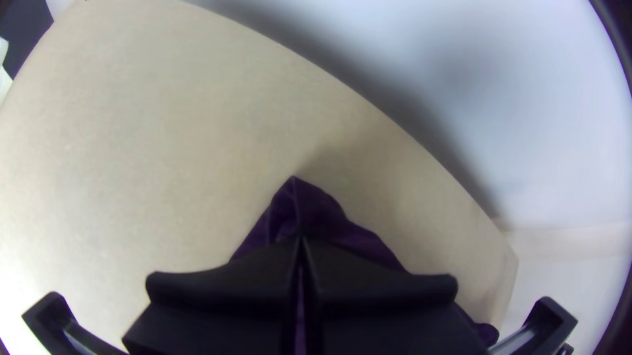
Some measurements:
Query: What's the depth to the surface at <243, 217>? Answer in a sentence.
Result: That's 140 millimeters.
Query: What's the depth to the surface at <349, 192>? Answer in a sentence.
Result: That's 176 millimeters.
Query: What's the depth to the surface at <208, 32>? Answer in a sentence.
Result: That's 141 millimeters.
